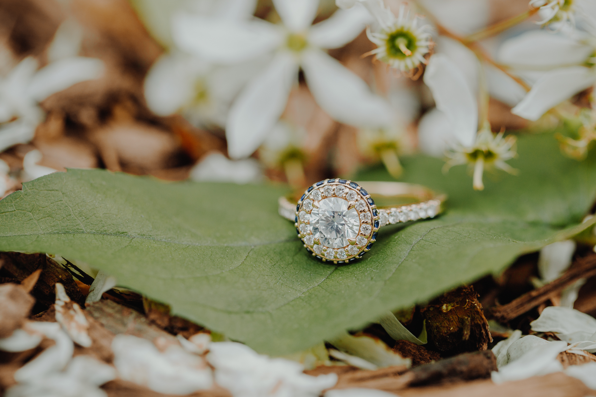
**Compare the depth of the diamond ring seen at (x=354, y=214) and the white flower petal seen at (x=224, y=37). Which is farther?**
white flower petal

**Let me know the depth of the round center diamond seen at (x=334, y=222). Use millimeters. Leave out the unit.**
61

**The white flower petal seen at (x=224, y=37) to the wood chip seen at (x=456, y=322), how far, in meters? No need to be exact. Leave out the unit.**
0.06

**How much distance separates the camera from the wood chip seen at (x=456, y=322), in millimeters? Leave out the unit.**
55

